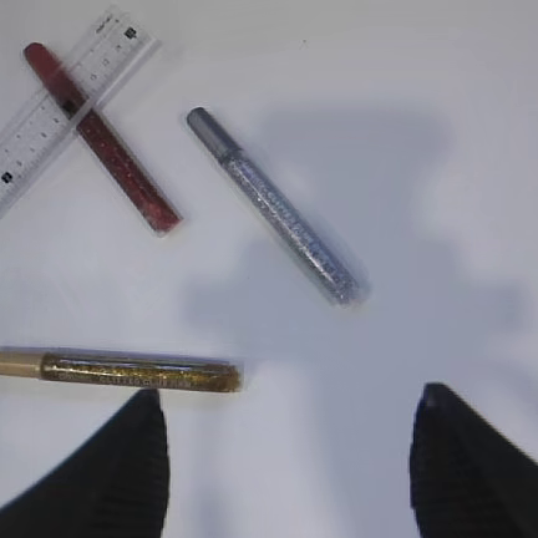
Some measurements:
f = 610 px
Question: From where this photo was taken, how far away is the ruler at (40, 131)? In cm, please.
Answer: Around 32.7 cm.

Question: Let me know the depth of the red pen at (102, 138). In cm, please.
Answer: Around 32.0 cm.

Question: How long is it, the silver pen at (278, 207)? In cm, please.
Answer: Around 13.0 cm.

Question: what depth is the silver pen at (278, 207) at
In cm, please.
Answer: Around 30.5 cm.

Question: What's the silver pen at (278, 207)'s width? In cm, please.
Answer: Around 1.5 cm.

